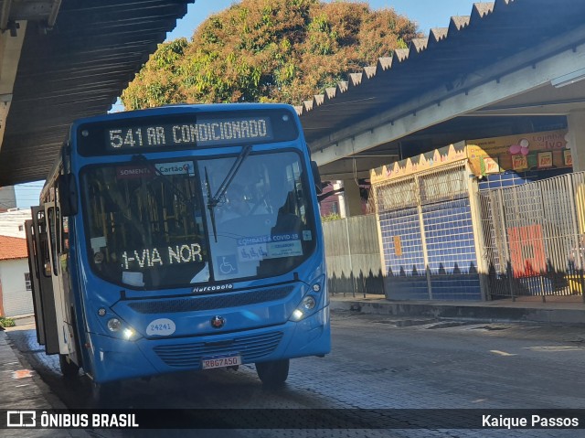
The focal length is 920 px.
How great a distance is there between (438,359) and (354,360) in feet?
3.76

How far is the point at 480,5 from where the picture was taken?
44.3 ft

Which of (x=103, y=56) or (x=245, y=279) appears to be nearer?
(x=245, y=279)

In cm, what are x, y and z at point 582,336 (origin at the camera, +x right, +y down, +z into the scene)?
(403, 164, 1279)

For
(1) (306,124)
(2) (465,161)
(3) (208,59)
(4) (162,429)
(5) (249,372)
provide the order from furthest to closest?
(3) (208,59), (1) (306,124), (2) (465,161), (5) (249,372), (4) (162,429)

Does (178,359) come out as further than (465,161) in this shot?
No

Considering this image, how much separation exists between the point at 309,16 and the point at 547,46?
28.7 meters

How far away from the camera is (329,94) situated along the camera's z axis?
19.2m

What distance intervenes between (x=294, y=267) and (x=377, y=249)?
16057 millimetres

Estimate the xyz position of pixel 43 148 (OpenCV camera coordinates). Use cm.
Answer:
(-556, -157, 2055)

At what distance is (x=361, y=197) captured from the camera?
32.9 m

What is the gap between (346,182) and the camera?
3244 cm

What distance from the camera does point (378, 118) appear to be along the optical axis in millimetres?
22438

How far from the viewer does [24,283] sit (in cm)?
6009

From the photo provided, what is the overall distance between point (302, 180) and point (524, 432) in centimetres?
367

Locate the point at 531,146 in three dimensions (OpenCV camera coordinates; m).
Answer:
(5.25, -1.59, 20.20)

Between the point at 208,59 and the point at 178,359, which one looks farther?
the point at 208,59

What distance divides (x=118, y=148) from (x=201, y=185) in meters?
0.92

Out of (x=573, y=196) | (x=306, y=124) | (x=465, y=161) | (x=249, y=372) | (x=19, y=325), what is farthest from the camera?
(x=19, y=325)

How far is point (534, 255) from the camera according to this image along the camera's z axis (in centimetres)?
1719

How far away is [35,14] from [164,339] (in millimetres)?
3606

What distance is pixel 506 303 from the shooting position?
17.9 meters

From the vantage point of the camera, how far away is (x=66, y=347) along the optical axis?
1180cm
